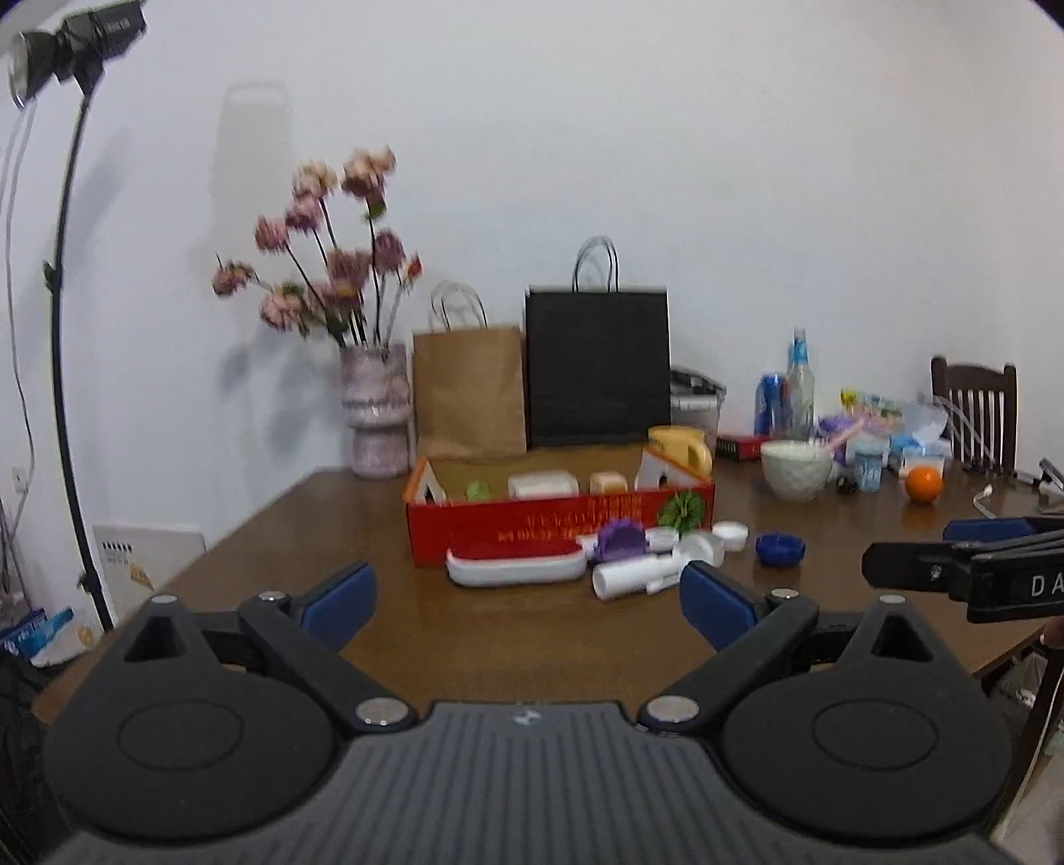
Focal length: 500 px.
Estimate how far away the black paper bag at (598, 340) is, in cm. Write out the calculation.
Actual span: about 25.8 cm
Opposite edges: (526, 343), (668, 338)
Apparent span = sqrt((668 - 526)^2 + (343 - 338)^2) = 142 px
Distance from the camera = focal length * actual span / apparent span = 500 * 25.8 / 142 = 90.8 cm
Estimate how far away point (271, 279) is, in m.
0.902
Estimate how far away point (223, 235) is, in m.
0.877
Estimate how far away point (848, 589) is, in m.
0.387
